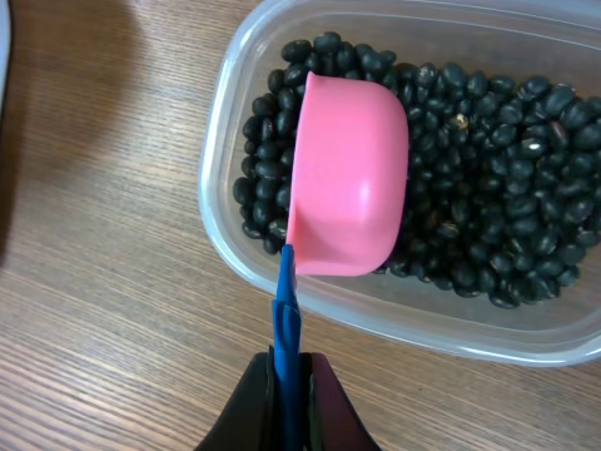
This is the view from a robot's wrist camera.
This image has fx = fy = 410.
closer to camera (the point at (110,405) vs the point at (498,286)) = the point at (498,286)
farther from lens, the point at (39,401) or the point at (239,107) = the point at (39,401)
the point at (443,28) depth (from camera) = 145mm
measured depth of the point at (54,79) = 249mm
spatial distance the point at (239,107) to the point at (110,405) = 211mm
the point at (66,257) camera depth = 254mm
